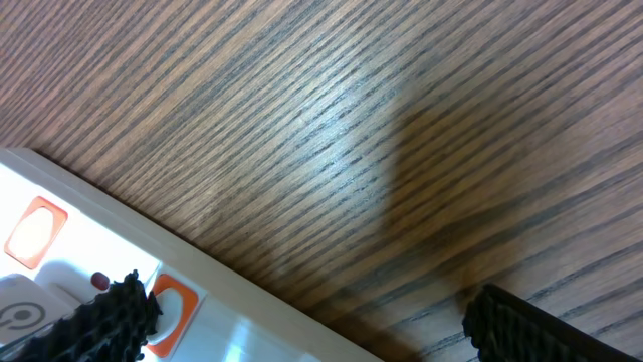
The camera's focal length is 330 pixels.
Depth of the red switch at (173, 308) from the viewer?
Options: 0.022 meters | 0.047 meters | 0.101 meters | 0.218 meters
0.101 meters
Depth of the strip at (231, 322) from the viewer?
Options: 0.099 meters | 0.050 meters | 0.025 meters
0.099 meters
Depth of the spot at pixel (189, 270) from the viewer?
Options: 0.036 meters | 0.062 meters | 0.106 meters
0.106 meters
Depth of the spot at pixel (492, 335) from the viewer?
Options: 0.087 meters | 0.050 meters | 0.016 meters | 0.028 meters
0.087 meters
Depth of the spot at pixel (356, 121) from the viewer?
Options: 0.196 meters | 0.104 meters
0.104 meters
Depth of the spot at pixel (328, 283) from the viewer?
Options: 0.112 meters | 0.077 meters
0.112 meters
